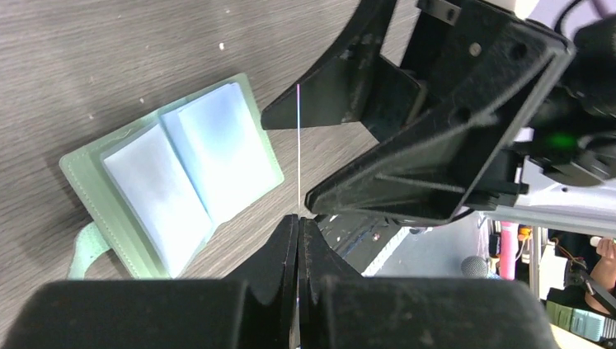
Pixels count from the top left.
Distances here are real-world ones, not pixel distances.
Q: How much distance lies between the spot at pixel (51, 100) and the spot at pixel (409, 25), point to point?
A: About 454 millimeters.
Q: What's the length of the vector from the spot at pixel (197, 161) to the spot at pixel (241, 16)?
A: 128 millimeters
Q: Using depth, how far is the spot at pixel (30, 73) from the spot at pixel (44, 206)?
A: It's about 76 millimeters.
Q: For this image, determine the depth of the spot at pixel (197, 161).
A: The camera is 263 millimeters from the spot at pixel (197, 161).
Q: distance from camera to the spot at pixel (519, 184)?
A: 411 millimeters.
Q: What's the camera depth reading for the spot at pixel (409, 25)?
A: The camera is 506 millimeters from the spot at pixel (409, 25).
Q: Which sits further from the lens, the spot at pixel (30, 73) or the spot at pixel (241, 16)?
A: It's the spot at pixel (241, 16).
